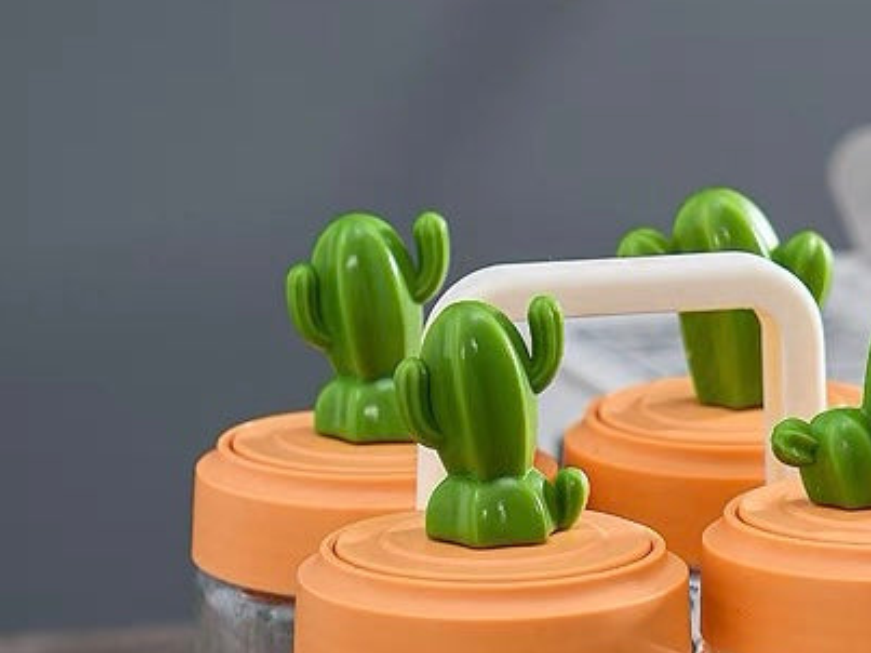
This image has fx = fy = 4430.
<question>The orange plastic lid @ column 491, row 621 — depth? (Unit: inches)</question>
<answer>31.1</answer>
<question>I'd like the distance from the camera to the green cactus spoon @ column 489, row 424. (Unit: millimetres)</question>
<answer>804</answer>
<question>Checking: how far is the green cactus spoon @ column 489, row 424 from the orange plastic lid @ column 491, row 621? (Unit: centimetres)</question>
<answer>3.8</answer>
